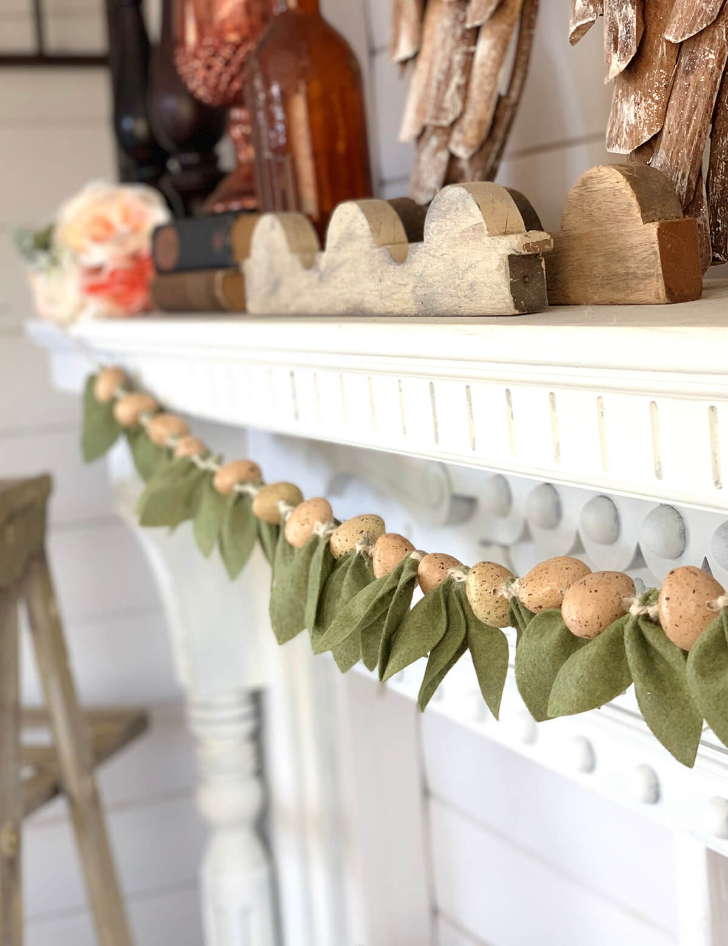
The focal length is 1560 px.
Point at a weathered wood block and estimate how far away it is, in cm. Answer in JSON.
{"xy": [400, 259], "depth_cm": 93.4}
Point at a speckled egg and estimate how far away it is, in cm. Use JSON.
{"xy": [687, 604], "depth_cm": 72.6}
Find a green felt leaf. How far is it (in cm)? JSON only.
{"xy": [663, 689], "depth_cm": 74.7}
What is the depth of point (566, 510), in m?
1.034
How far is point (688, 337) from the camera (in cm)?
69.3
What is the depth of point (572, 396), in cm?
77.2
